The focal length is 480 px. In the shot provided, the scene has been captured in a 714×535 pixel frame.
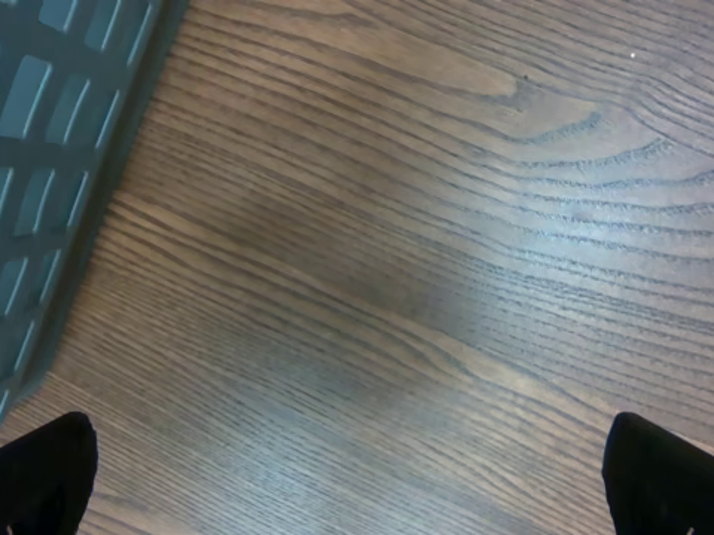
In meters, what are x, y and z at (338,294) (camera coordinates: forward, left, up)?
(0.244, 0.010, -0.014)

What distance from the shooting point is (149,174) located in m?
0.247

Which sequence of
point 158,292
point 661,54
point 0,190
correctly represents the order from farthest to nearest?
point 158,292 → point 661,54 → point 0,190

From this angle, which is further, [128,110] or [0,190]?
[128,110]

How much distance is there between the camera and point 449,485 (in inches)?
9.84

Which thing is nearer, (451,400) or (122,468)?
(451,400)

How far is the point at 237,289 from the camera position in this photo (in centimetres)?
24.9

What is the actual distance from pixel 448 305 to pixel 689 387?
0.394 ft

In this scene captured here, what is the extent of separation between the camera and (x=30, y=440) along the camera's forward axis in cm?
7.9

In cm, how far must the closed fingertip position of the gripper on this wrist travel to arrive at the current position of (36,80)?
14.9

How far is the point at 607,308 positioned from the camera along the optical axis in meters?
0.232

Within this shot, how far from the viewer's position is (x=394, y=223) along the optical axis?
23.8 cm

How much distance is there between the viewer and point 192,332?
25.4 cm

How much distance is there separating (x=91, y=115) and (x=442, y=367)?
0.637 feet

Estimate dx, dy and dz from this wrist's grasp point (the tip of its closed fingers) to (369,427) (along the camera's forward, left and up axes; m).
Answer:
(0.156, -0.010, -0.049)

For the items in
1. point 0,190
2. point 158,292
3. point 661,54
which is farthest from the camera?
point 158,292

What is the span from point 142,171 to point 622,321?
250mm

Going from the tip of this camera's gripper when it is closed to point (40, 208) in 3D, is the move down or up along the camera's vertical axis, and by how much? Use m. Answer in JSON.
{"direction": "up", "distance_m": 0.057}

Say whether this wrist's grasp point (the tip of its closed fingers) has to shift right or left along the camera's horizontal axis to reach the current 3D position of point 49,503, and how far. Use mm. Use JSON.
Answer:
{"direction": "left", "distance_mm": 51}

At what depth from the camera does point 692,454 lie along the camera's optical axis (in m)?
0.072

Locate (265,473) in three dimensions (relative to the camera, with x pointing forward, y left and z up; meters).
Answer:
(0.260, 0.050, -0.112)

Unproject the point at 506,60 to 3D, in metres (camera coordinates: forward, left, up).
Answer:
(0.224, -0.069, 0.096)

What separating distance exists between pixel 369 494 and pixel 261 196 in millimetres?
166

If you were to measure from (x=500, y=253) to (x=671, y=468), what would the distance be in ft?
0.555

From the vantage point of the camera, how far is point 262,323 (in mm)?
250

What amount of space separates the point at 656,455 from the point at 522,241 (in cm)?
16.7
